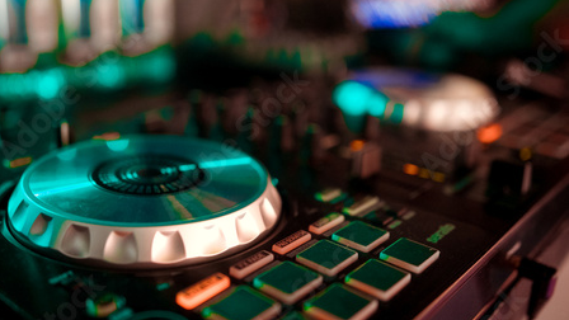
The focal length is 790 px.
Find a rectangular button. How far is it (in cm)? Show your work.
Position in the image: (241, 311)
Edges: (203, 316), (280, 306)
Apparent size = √((280 - 203)² + (316 - 306)²) = 78 px
Real size ≈ 3.1 cm
Distance from the camera = focal length · real size / apparent size = 790 · 3.1 / 78 = 31.4 cm
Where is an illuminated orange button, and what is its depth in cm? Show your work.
Position in the image: (202, 291)
Edges: (178, 304), (229, 278)
Apparent size = √((229 - 178)² + (304 - 278)²) = 57 px
Real size ≈ 2.4 cm
Distance from the camera = focal length · real size / apparent size = 790 · 2.4 / 57 = 33.3 cm
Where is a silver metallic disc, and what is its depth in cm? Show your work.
Position in the image: (142, 200)
Edges: (8, 207), (277, 197)
Apparent size = √((277 - 8)² + (207 - 197)²) = 269 px
Real size ≈ 13.1 cm
Distance from the camera = focal length · real size / apparent size = 790 · 13.1 / 269 = 38.5 cm
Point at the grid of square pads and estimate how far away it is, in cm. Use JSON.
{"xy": [313, 282], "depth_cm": 33.8}
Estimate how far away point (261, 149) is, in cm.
52.2
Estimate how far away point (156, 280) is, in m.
0.345
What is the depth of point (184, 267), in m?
0.355
